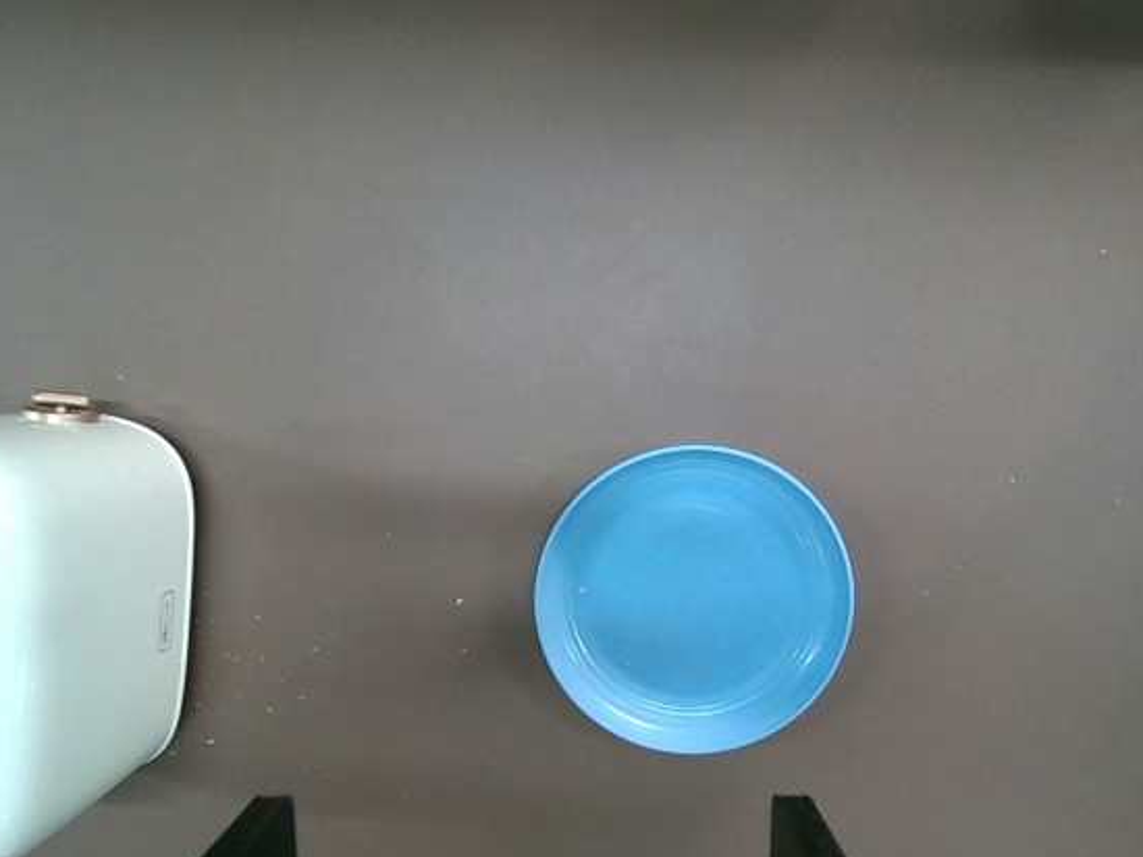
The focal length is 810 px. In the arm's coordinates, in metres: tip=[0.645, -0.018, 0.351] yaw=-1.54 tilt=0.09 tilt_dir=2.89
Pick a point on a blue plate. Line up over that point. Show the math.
Blue plate: at (693, 591)
Going straight down, the gripper lands at: (584, 511)
Offset right in the picture ≈ 0.069 m
Offset up in the picture ≈ -0.055 m
Picture right, in the arm's axes = (cos(yaw), sin(yaw)) = (cos(-1.54), sin(-1.54)) = (0.031, -1.000)
Picture up, in the arm's axes = (-sin(yaw), cos(yaw)) = (1.000, 0.031)
Move = offset right × picture right + offset up × picture up = 0.069 × (0.031, -1.000) + (-0.055) × (1.000, 0.031) = (-0.053, -0.071) m
New position = tip + move = (0.645, -0.018) + (-0.053, -0.071) = (0.592, -0.089) m
Length of the move = √((-0.053)² + (-0.071)²) = 0.089 m
Lined up before moving (within 0.02 m)? 0.089 ≥ 0.02, so no
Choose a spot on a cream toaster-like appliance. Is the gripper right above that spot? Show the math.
Cream toaster-like appliance: at (50, 508)
Going straight down, the gripper lands at: (584, 511)
Offset right in the picture ≈ -0.250 m
Offset up in the picture ≈ 0.028 m
Picture right, in the arm's axes = (cos(yaw), sin(yaw)) = (cos(-1.54), sin(-1.54)) = (0.031, -1.000)
Picture up, in the arm's axes = (-sin(yaw), cos(yaw)) = (1.000, 0.031)
Move = offset right × picture right + offset up × picture up = -0.250 × (0.031, -1.000) + 0.028 × (1.000, 0.031) = (0.020, 0.251) m
New position = tip + move = (0.645, -0.018) + (0.020, 0.251) = (0.665, 0.233) m
Length of the move = √(0.020² + 0.251²) = 0.252 m
Lined up (within 0.02 m)? 0.252 ≥ 0.02, so no
